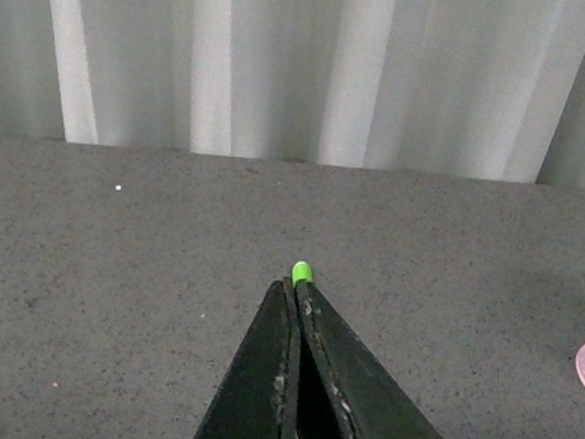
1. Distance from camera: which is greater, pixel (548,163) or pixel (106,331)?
pixel (548,163)
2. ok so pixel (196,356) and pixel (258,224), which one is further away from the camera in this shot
pixel (258,224)
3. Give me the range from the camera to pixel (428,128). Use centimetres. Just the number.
69
